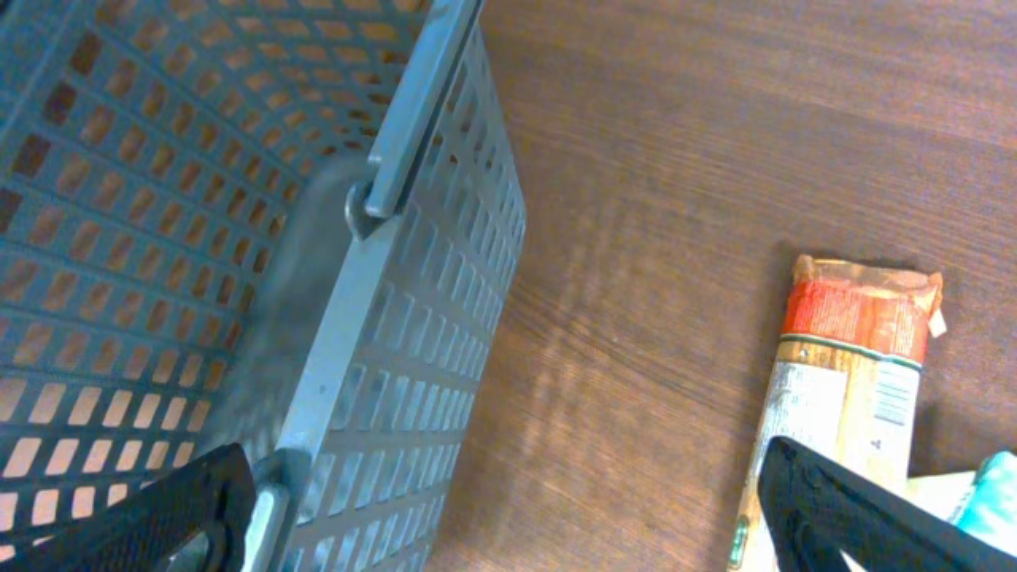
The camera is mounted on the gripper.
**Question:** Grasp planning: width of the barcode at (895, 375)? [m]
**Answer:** Around 0.028 metres.

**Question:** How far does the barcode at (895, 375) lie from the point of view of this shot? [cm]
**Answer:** Around 33.1 centimetres.

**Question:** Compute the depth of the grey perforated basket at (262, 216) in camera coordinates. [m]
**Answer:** Around 0.450 metres.

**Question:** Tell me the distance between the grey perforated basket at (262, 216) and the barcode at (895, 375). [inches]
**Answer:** Around 19.5 inches.

